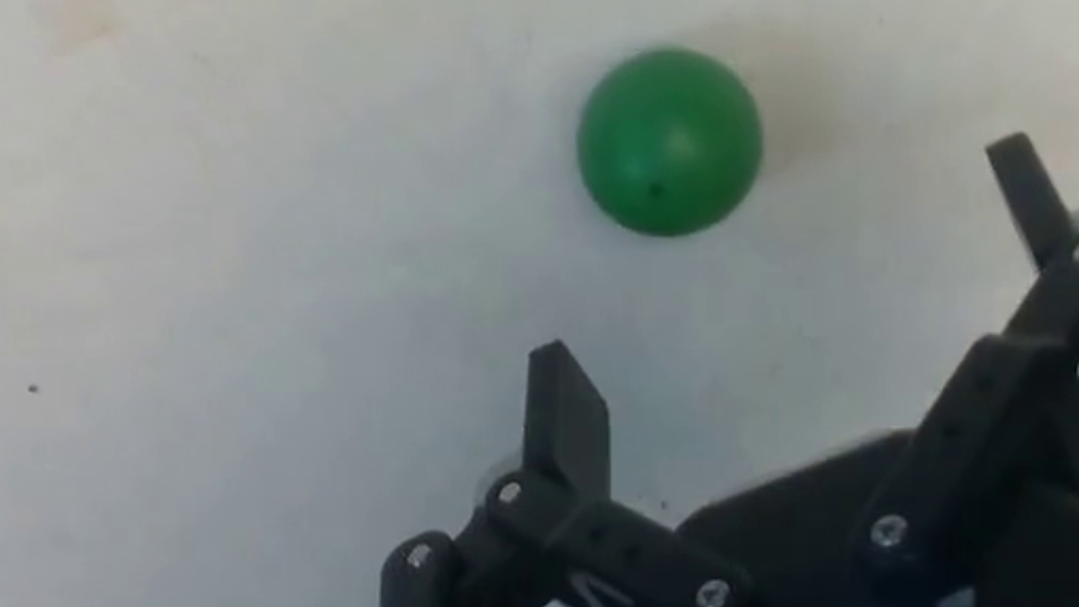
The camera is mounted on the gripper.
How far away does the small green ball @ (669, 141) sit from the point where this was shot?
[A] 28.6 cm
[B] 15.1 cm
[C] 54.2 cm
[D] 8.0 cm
[A]
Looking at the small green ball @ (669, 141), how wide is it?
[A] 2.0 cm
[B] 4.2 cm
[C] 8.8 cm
[B]
